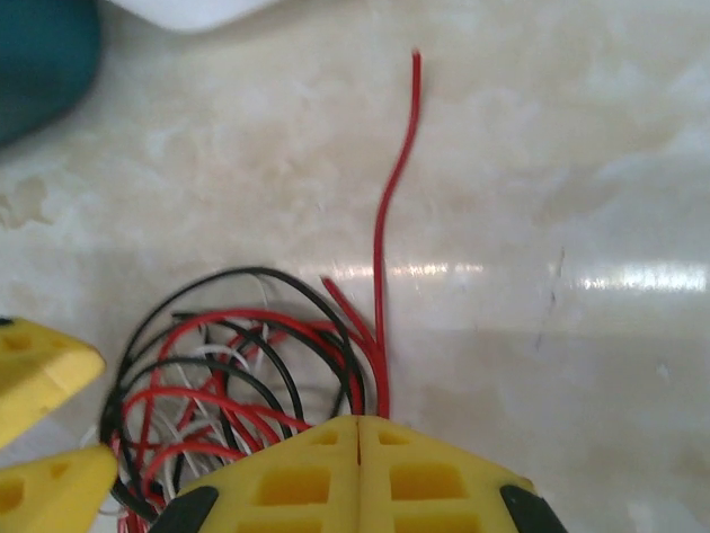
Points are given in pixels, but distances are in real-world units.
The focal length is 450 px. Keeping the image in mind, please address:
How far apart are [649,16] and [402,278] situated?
0.123 m

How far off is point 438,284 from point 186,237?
11.9cm

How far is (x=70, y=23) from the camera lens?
194 mm

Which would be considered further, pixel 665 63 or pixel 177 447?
pixel 177 447

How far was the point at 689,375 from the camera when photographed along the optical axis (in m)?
0.147

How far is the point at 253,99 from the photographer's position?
0.641ft

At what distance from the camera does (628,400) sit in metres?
0.153

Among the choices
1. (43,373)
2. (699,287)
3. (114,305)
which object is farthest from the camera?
(114,305)

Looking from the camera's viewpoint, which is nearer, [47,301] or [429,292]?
[429,292]

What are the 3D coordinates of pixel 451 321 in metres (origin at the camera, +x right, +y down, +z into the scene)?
(0.037, 0.021, 0.171)

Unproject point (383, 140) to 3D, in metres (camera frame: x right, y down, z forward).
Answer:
(0.011, -0.050, 0.178)

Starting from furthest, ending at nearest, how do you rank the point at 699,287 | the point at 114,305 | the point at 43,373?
1. the point at 114,305
2. the point at 43,373
3. the point at 699,287

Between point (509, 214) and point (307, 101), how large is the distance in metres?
0.095

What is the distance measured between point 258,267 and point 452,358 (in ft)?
0.296

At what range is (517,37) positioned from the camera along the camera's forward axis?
0.529 ft

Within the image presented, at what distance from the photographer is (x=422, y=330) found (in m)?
0.175

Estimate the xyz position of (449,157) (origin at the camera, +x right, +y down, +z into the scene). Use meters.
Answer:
(0.036, -0.042, 0.170)

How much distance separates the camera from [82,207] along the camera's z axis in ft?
0.746

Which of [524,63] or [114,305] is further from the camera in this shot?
[114,305]

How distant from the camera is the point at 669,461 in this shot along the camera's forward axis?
0.490ft

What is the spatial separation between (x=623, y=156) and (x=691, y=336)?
6.5 cm

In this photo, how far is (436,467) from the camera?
0.070 metres

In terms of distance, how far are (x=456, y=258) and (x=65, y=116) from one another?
21.3 cm
